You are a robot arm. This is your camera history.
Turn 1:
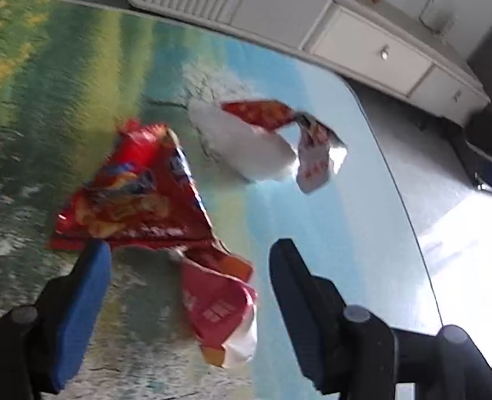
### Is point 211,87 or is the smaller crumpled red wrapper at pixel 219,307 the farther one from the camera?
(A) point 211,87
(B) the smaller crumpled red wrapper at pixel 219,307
A

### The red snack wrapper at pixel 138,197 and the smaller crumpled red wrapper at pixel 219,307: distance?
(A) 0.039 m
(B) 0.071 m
B

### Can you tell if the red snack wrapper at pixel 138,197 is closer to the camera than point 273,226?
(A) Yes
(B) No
A

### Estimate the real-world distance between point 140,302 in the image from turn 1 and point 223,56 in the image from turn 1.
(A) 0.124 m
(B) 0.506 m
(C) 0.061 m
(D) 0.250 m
D

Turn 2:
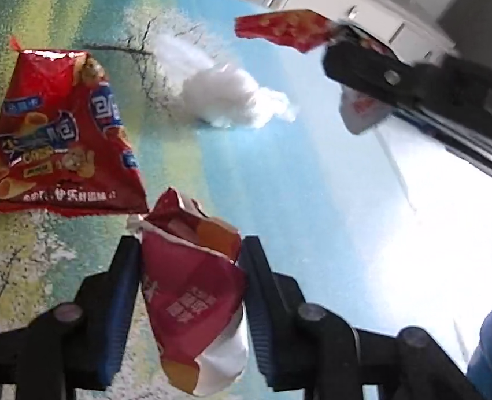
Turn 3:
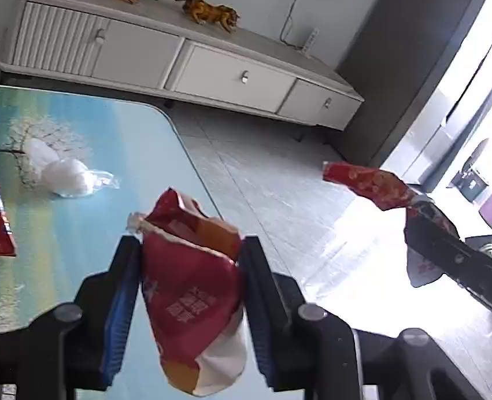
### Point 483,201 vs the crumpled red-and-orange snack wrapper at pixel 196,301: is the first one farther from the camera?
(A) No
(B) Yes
B

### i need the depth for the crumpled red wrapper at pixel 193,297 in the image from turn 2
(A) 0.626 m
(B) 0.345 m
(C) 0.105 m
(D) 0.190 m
C

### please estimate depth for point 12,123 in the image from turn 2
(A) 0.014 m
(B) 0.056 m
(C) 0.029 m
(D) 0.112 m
D

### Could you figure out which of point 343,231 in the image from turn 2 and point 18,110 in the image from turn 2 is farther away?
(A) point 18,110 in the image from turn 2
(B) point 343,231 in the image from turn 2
B

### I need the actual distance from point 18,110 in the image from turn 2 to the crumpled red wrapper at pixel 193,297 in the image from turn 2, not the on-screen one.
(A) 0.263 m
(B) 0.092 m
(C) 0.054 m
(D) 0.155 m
B

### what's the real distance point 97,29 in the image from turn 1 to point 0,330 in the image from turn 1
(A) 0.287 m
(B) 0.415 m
A

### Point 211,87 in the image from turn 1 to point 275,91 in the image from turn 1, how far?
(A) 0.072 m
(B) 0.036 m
A

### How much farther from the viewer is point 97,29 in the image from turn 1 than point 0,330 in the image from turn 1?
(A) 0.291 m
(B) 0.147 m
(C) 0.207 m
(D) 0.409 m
C

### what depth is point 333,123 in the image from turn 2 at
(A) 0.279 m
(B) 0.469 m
A

